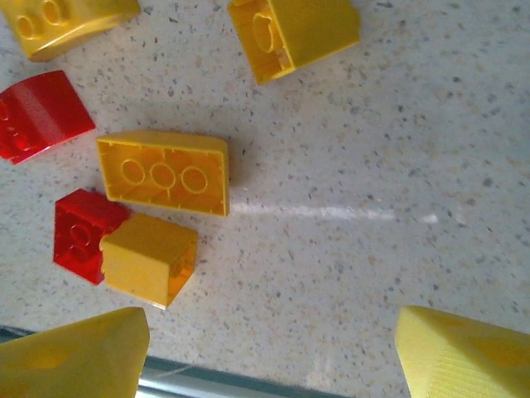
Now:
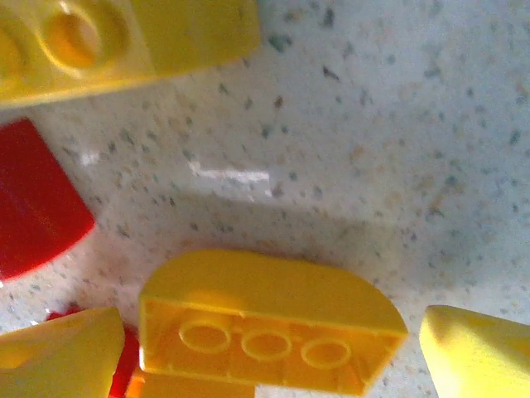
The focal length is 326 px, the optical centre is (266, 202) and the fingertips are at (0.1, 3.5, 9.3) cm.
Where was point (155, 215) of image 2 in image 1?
[120, 117]
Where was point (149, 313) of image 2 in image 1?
[102, 153]
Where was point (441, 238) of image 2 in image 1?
[267, 111]
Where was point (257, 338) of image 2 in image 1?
[157, 170]
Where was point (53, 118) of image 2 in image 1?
[72, 69]
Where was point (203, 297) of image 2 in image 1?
[123, 140]
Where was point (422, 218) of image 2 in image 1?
[250, 98]
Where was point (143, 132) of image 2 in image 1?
[106, 68]
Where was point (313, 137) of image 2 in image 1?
[176, 56]
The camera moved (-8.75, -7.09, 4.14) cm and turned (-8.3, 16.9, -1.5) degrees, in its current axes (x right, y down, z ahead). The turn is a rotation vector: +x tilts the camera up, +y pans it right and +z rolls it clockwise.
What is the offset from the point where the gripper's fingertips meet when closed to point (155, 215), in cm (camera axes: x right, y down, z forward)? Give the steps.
In image 1: (120, 117)
Lens distortion: small
With the camera's turn undone = (120, 117) rotated by (8.3, -16.9, 1.5) degrees = (-28, 32)
Shift in x = -28 − 155 = -183 px
Pixels from centre = -28 − 266 = -294 px
Depth = (focal length × move right − pixels from centre × move ahead) / shift = (326 × (-8.75) − (-294) × 4.14) / (-183) = (-2852.5 − (-1217.16)) / (-183) = -1635.34 / (-183) = 8.9 cm
Right of the camera = (x − centre x) × depth / focal length = (155 − 266) × 8.9 / 326 = -3.0 cm
Down from the camera = (y − centre y) × depth / focal length = (215 − 202) × 8.9 / 326 = 0.4 cm
From the fingertips = (right, down, depth) − fingertips = (-3.0, 0.4, 8.9) − (0.1, 3.5, 9.3) = (-3.1, -3.1, -0.4) cm
Is that point where the fingertips would close? no
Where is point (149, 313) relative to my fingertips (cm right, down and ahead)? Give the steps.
In image 1: (102, 153)
Lens distortion: small
With the camera's turn undone = (102, 153) rotated by (8.3, -16.9, 1.5) degrees = (-53, 78)
Shift in y = 78 − 313 = -235 px
Pixels from centre = 78 − 202 = -124 px
Depth = (focal length × move down − pixels from centre × move ahead) / shift = (326 × (-7.09) − (-124) × 4.14) / (-235) = (-2311.34 − (-513.36)) / (-235) = -1797.98 / (-235) = 7.7 cm
Right of the camera = (x − centre x) × depth / focal length = (149 − 266) × 7.7 / 326 = -2.8 cm
Down from the camera = (y − centre y) × depth / focal length = (313 − 202) × 7.7 / 326 = 2.6 cm
From the fingertips = (right, down, depth) − fingertips = (-2.8, 2.6, 7.7) − (0.1, 3.5, 9.3) = (-2.9, -0.9, -1.6) cm
Is that point where the fingertips would close? maybe
